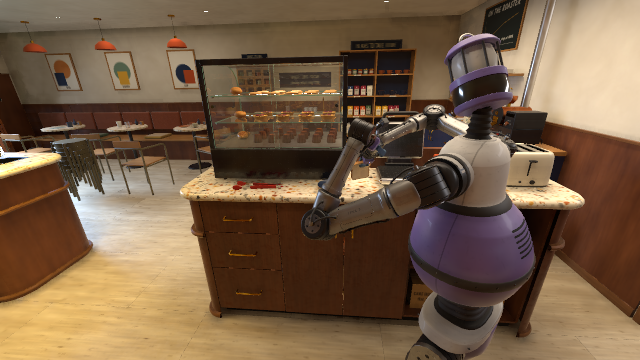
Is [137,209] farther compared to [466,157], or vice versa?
[137,209]

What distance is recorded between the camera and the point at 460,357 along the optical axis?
35.06 inches

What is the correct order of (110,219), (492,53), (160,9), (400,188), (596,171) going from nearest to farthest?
(400,188) < (492,53) < (596,171) < (110,219) < (160,9)

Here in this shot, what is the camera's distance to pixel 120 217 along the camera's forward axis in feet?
10.393

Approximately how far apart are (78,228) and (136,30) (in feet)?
14.329

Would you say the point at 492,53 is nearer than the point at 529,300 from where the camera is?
Yes

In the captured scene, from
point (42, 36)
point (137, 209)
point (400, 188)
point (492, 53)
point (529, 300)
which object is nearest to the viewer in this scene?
point (400, 188)

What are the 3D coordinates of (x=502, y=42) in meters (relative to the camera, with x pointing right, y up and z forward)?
(2.239, 1.687, 3.224)

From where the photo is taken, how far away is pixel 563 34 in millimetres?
2346

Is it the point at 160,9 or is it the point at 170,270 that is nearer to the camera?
the point at 170,270

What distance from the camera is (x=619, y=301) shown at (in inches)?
71.49

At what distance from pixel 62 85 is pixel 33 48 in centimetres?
130.1

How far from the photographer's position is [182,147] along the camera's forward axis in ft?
17.397

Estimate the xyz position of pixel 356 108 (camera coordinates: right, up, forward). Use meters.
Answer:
(0.678, 1.329, 4.884)

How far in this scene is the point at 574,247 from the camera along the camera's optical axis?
2.184 m

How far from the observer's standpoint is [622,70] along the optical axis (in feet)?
6.041

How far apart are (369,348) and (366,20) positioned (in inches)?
192.32

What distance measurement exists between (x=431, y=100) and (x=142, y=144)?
5.786m

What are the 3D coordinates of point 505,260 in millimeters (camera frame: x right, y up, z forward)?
(512, -222, 725)

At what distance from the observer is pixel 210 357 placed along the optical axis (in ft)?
5.099

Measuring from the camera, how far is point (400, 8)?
3.951 metres

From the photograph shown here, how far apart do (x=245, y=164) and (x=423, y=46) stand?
14.690 feet

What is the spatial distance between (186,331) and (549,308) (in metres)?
2.478
